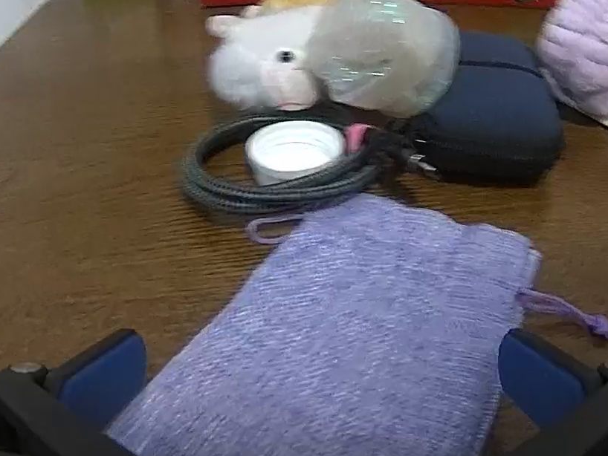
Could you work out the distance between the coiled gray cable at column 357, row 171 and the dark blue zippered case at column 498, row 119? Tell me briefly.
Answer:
It comes to 6.6 centimeters.
